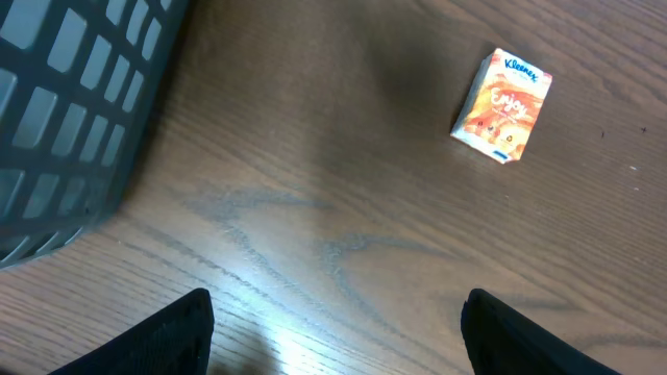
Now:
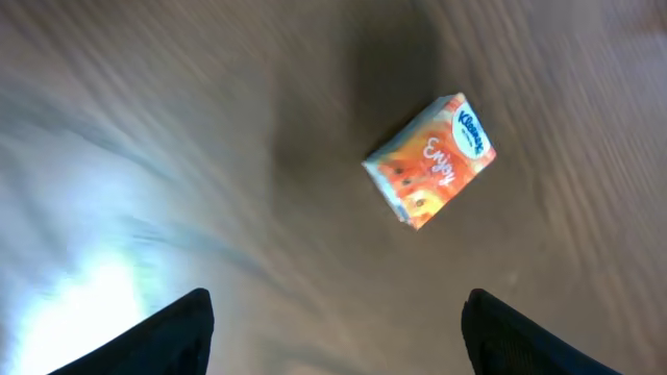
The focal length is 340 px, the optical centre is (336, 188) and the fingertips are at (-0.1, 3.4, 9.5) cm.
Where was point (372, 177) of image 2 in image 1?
[463, 140]
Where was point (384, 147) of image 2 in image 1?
[460, 114]
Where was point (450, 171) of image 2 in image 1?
[520, 105]
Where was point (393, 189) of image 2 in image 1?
[483, 139]
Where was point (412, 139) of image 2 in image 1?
[478, 97]
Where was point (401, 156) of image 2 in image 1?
[477, 112]
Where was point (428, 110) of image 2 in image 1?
[480, 73]
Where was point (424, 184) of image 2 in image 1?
[505, 124]
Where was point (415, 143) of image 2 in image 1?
[482, 98]
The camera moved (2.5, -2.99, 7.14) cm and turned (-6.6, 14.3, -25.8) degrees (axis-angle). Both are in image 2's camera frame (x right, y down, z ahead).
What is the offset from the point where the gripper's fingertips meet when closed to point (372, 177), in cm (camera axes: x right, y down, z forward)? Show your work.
In image 1: (463, 140)
Lens distortion: small
Corrected for the turn = (463, 140) rotated by (6.6, -14.3, 25.8) degrees = (392, 144)
Parallax in y = 144 - 177 = -33 px
Pixels from centre = 144 - 188 = -44 px
Depth = (focal length * move down - pixels from centre * move ahead) / parallax = (340 * (-2.99) - (-44) * 7.14) / (-33) = (-1016.6 - (-314.16)) / (-33) = -702.44 / (-33) = 21.3 cm
Right of the camera = (x - centre x) * depth / focal length = (372 - 336) * 21.3 / 340 = 2.3 cm
Down from the camera = (y - centre y) * depth / focal length = (177 - 188) * 21.3 / 340 = -0.7 cm
Offset = (right, down, depth) - fingertips = (2.3, -0.7, 21.3) - (-0.1, 3.4, 9.5) = (2.4, -4.1, 11.8) cm
Between the fingers? no
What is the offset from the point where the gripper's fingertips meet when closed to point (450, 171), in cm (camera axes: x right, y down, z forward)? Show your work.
In image 1: (520, 105)
Lens distortion: small
Corrected for the turn = (520, 105) rotated by (6.6, -14.3, 25.8) degrees = (450, 139)
Parallax in y = 139 - 171 = -32 px
Pixels from centre = 139 - 188 = -49 px
Depth = (focal length * move down - pixels from centre * move ahead) / parallax = (340 * (-2.99) - (-49) * 7.14) / (-32) = (-1016.6 - (-349.86)) / (-32) = -666.74 / (-32) = 20.8 cm
Right of the camera = (x - centre x) * depth / focal length = (450 - 336) * 20.8 / 340 = 7.0 cm
Down from the camera = (y - centre y) * depth / focal length = (171 - 188) * 20.8 / 340 = -1.0 cm
Offset = (right, down, depth) - fingertips = (7.0, -1.0, 20.8) - (-0.1, 3.4, 9.5) = (7.1, -4.4, 11.3) cm
Between the fingers? no
